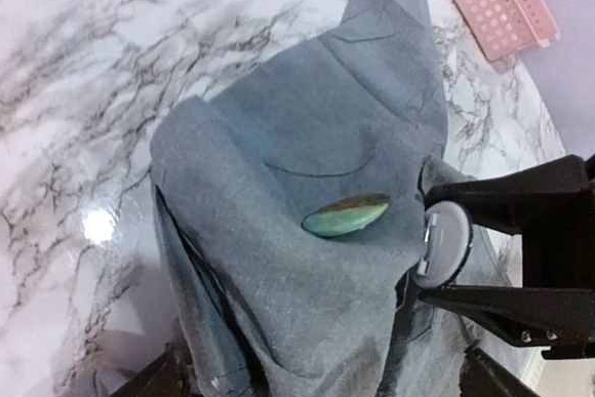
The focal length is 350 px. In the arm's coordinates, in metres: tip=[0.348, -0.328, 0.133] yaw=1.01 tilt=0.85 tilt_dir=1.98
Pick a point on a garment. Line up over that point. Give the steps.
Garment: at (316, 344)
Going straight down, the gripper lands at: (273, 351)
Error right in the image ~ 0.016 m
Error up in the image ~ 0.003 m
Image right, in the arm's axes = (cos(yaw), sin(yaw)) = (cos(1.01), sin(1.01)) = (0.532, 0.847)
Image up, in the arm's axes = (-sin(yaw), cos(yaw)) = (-0.847, 0.532)
Move = error right * image right + error up * image up = 0.016 * (0.532, 0.847) + 0.003 * (-0.847, 0.532) = (0.006, 0.015) m
Goal = tip + move = (0.348, -0.328) + (0.006, 0.015) = (0.354, -0.313) m
Distance to move = sqrt(0.006**2 + 0.015**2) = 0.016 m
Lined up already (within 0.02 m)? 0.016 < 0.02, so yes
